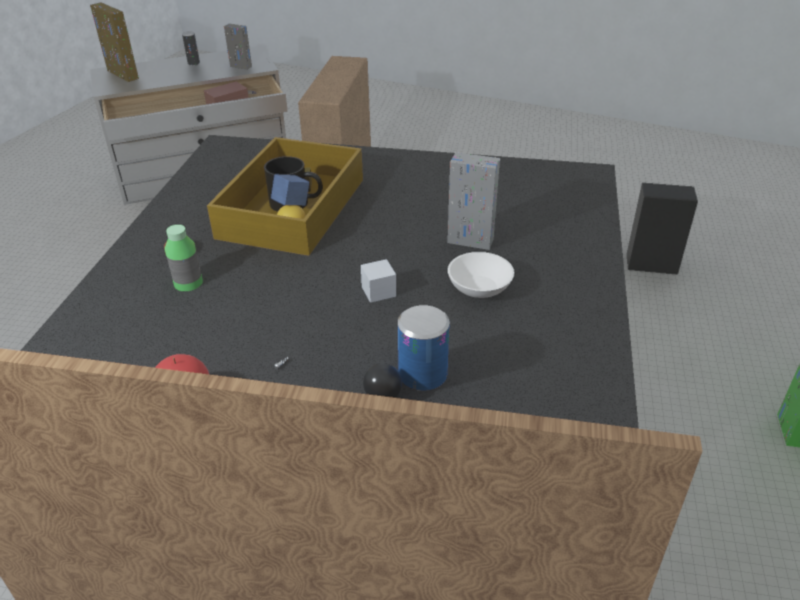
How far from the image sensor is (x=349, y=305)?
1.254m

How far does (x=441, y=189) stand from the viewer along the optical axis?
156.0 cm

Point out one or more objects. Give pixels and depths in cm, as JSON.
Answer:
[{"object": "can", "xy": [423, 347], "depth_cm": 103.3}, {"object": "bottle", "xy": [182, 259], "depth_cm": 125.1}]

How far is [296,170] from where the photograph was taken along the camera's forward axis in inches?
59.39

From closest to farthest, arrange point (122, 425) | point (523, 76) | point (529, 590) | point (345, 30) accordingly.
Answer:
point (122, 425) → point (529, 590) → point (523, 76) → point (345, 30)

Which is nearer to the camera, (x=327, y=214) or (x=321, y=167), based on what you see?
(x=327, y=214)

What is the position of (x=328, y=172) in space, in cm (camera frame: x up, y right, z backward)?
(27.9, -15.6, -160.4)

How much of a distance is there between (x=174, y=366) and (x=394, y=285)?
400 millimetres

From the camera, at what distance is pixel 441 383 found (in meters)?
1.093

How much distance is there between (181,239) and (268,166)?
0.312m

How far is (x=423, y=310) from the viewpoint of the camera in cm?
106.6

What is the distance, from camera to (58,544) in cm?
109.9

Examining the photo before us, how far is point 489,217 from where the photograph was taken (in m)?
1.336

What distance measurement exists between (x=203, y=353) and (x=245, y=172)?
0.468 metres

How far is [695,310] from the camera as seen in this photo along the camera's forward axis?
259.2 centimetres

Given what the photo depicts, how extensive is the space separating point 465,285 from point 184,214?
0.609 metres

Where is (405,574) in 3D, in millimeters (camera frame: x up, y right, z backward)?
(-365, 7, -975)

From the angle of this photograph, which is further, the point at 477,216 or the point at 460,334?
the point at 477,216
